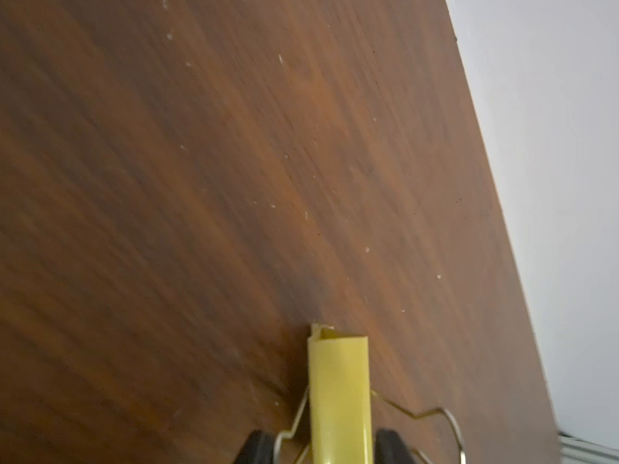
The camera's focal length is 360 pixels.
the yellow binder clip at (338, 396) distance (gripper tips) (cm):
2.2
